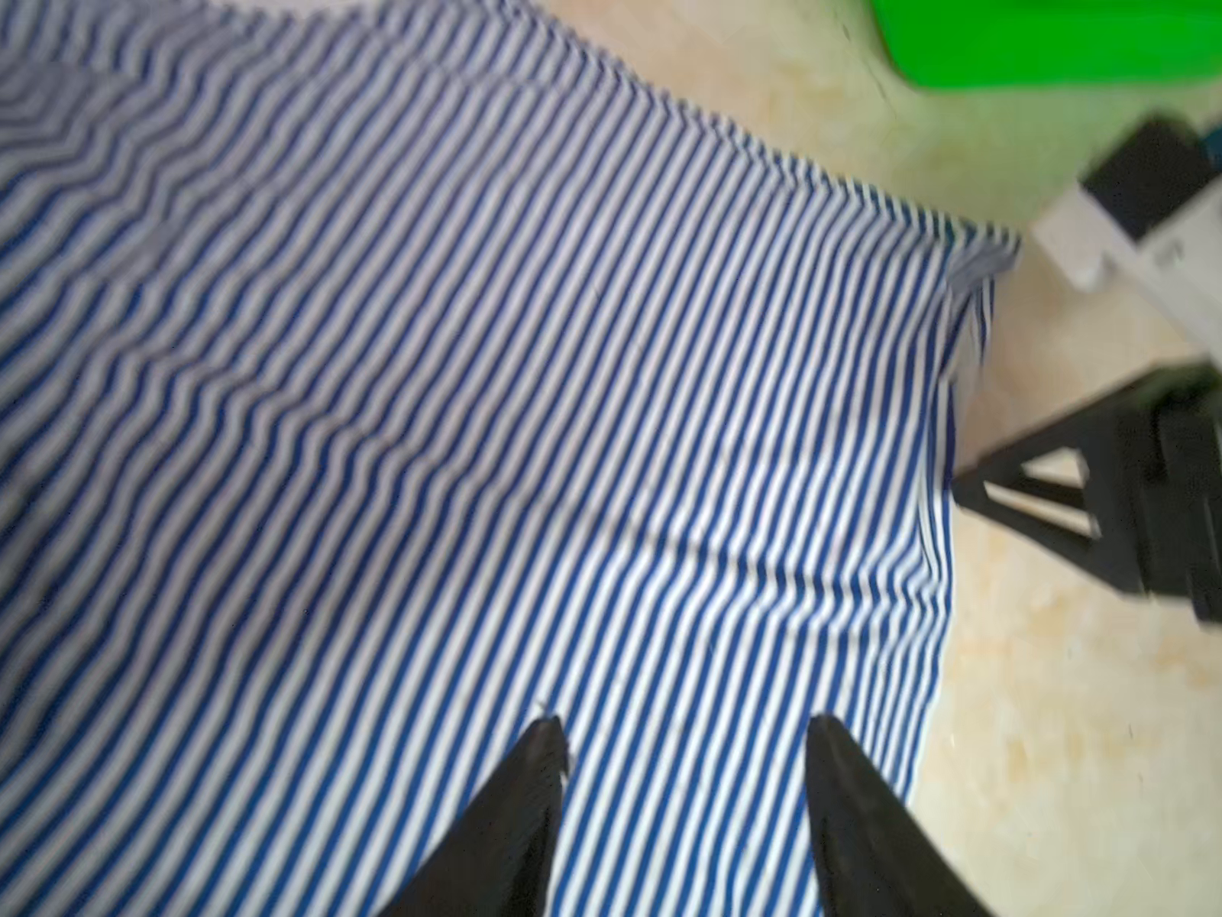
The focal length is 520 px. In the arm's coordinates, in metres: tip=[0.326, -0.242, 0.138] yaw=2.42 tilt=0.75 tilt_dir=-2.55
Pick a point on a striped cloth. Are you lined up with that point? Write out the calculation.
Striped cloth: at (445, 383)
Going straight down, the gripper lands at: (604, 667)
Offset right in the image ≈ -0.071 m
Offset up in the image ≈ 0.108 m
Image right, in the arm's axes = (cos(yaw), sin(yaw)) = (cos(2.42), sin(2.42)) = (-0.751, 0.661)
Image up, in the arm's axes = (-sin(yaw), cos(yaw)) = (-0.661, -0.751)
Move = offset right × image right + offset up × image up = -0.071 × (-0.751, 0.661) + 0.108 × (-0.661, -0.751) = (-0.018, -0.128) m
Goal = tip + move = (0.326, -0.242) + (-0.018, -0.128) = (0.308, -0.370) m
Length of the move = √((-0.018)² + (-0.128)²) = 0.129 m
Lined up (within 0.02 m)? 0.129 ≥ 0.02, so no
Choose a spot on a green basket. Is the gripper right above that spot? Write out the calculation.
Green basket: at (974, 43)
Going straight down, the gripper lands at: (604, 667)
Offset right in the image ≈ 0.189 m
Offset up in the image ≈ 0.302 m
Image right, in the arm's axes = (cos(yaw), sin(yaw)) = (cos(2.42), sin(2.42)) = (-0.751, 0.661)
Image up, in the arm's axes = (-sin(yaw), cos(yaw)) = (-0.661, -0.751)
Move = offset right × image right + offset up × image up = 0.189 × (-0.751, 0.661) + 0.302 × (-0.661, -0.751) = (-0.342, -0.102) m
Goal = tip + move = (0.326, -0.242) + (-0.342, -0.102) = (-0.016, -0.344) m
Length of the move = √((-0.342)² + (-0.102)²) = 0.357 m
Lined up (within 0.02 m)? 0.357 ≥ 0.02, so no
